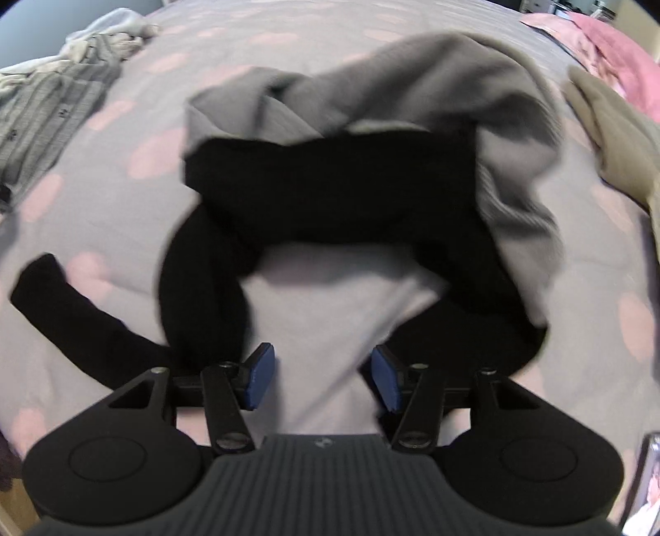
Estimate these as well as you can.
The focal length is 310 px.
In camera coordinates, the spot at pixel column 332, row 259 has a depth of 19.3 cm.
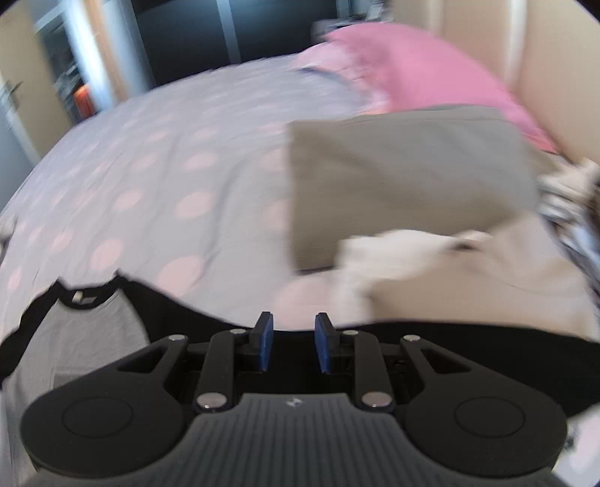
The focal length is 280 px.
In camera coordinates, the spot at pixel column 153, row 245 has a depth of 39.9 cm.
